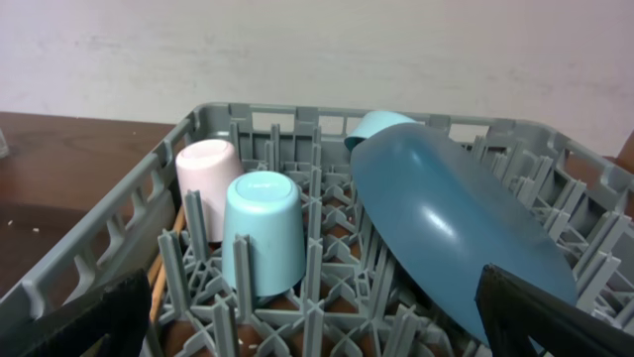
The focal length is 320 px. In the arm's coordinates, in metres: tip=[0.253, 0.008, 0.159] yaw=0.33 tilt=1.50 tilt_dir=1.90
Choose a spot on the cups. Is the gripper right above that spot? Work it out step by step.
Cups: pixel (264, 233)
Spot straight below the gripper: below the picture
Offset right in the picture ≈ -0.036 m
Offset up in the picture ≈ 0.121 m
Picture right, in the arm's axes = (cos(yaw), sin(yaw)) = (cos(0.33), sin(0.33)) = (0.946, 0.324)
Picture up, in the arm's axes = (-sin(yaw), cos(yaw)) = (-0.324, 0.946)
Move = offset right × picture right + offset up × picture up = -0.036 × (0.946, 0.324) + 0.121 × (-0.324, 0.946) = (-0.073, 0.103) m
Target = tip + move = (0.253, 0.008) + (-0.073, 0.103) = (0.180, 0.111) m
Distance to move = √((-0.073)² + 0.103²) = 0.126 m
Lined up (within 0.02 m)? 0.126 ≥ 0.02, so no
